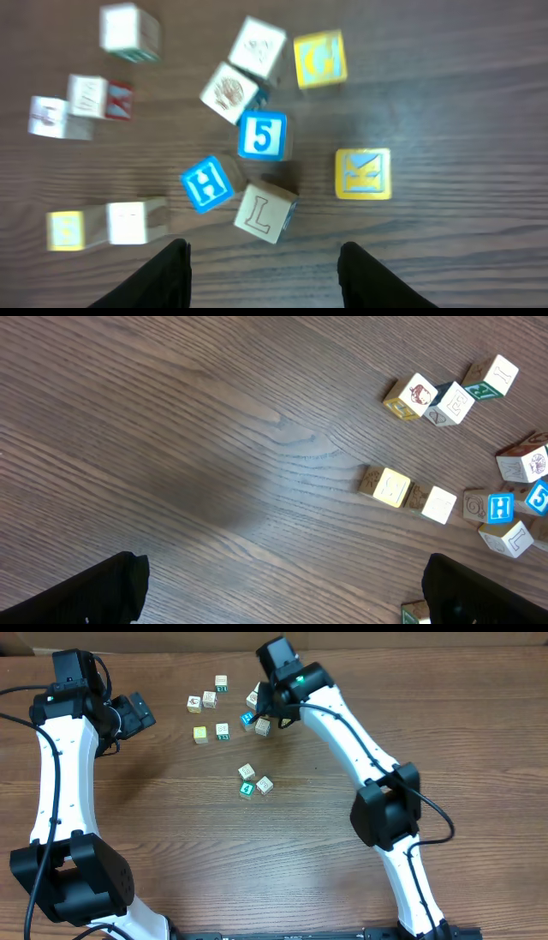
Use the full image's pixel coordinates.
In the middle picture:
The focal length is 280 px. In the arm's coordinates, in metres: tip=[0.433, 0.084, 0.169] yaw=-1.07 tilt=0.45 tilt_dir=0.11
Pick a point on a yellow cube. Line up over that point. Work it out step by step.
Yellow cube: at (389, 485)
Spot straight below the gripper: (240, 497)
Gap right in the image ≈ 0.138 m
Gap up in the image ≈ 0.013 m
Image right, in the arm's axes = (cos(yaw), sin(yaw)) = (cos(-1.07), sin(-1.07)) = (0.480, -0.877)
Image up, in the arm's axes = (-sin(yaw), cos(yaw)) = (0.877, 0.480)
Move = gap right × image right + gap up × image up = 0.138 × (0.480, -0.877) + 0.013 × (0.877, 0.480) = (0.078, -0.115) m
New position = tip + move = (0.433, 0.084) + (0.078, -0.115) = (0.511, -0.031) m
Distance to move = √(0.078² + (-0.115)²) = 0.139 m
Lined up already (within 0.02 m)? 0.139 ≥ 0.02, so no
